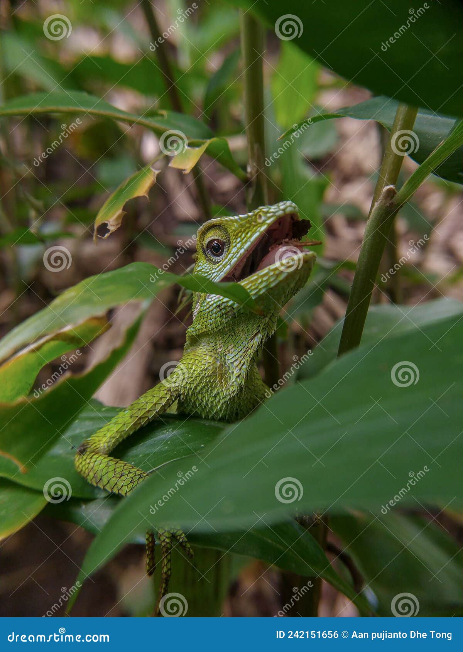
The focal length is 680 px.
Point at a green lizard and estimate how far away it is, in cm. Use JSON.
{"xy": [212, 348], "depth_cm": 16.9}
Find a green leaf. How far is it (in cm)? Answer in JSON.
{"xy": [245, 543], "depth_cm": 13.5}
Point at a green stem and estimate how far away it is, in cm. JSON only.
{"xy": [256, 147], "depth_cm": 17.0}
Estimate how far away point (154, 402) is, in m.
0.158
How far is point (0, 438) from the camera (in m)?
0.101
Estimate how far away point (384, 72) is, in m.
0.104
